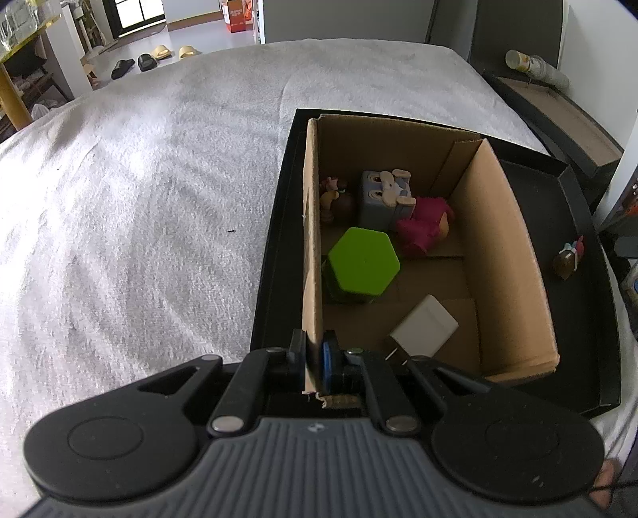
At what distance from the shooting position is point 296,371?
95 millimetres

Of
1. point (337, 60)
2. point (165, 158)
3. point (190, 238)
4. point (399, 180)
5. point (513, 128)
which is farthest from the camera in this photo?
point (337, 60)

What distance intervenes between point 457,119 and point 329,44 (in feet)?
1.006

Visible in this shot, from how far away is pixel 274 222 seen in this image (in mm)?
241

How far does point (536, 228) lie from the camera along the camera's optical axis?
0.903ft

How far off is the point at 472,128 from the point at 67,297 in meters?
0.554

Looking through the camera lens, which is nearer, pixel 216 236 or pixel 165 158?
pixel 216 236

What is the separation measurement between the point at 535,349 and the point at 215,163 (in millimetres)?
341

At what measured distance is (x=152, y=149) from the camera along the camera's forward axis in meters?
0.325

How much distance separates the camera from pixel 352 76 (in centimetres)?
41.3

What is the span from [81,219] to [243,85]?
0.311 metres

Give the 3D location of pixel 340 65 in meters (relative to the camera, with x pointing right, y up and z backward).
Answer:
(0.044, 0.350, -0.429)

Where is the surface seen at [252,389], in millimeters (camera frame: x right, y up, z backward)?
(-16, -32, -71)

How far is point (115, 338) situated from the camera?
0.210m

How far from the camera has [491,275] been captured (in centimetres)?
20.0

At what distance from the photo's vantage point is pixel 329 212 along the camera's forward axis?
0.776 ft

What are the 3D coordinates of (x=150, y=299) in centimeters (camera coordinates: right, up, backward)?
(-14.2, -2.8, -22.9)

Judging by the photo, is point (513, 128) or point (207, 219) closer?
point (207, 219)

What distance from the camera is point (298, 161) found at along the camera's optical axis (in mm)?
285

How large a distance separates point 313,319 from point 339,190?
139mm

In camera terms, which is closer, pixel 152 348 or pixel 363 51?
pixel 152 348

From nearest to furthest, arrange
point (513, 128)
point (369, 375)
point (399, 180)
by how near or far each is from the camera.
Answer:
1. point (369, 375)
2. point (399, 180)
3. point (513, 128)

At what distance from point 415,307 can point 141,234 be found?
0.849ft
